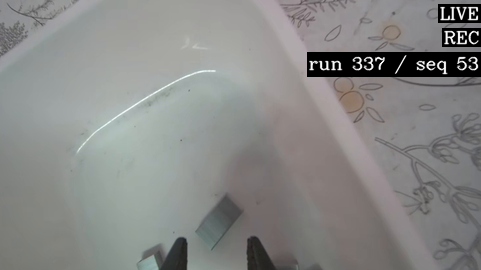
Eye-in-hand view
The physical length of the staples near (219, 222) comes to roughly 0.03m.
